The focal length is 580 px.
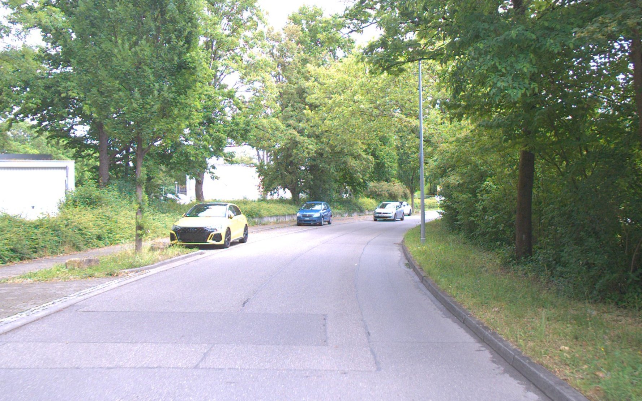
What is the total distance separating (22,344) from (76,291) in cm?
353

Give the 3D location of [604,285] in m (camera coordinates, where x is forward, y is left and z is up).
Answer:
(8.69, -4.22, -1.20)

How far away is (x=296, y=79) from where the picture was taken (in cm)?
4824

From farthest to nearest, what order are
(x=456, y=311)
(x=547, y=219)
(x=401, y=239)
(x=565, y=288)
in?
(x=401, y=239), (x=547, y=219), (x=565, y=288), (x=456, y=311)

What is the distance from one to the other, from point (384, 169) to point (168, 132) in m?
40.9

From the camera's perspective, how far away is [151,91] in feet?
45.5

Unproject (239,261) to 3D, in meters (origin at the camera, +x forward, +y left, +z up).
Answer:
(15.31, 2.13, -1.52)

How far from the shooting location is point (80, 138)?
33824mm

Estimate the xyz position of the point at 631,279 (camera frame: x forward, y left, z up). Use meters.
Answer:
(8.41, -4.46, -1.08)

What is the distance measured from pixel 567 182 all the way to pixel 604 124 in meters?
1.28

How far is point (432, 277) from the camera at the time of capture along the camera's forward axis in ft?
37.6

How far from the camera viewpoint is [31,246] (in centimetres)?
1499

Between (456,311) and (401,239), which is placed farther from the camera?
(401,239)

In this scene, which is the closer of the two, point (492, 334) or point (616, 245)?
point (492, 334)

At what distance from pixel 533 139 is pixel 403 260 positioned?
5967 mm

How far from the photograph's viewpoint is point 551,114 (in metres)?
11.2

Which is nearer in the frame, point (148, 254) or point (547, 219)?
point (547, 219)

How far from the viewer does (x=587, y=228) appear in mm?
10438

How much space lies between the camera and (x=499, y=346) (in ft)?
20.4

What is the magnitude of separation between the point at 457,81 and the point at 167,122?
8.28 metres

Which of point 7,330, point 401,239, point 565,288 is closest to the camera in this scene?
point 7,330

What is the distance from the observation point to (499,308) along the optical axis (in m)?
7.75

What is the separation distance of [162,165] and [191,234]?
13344 mm
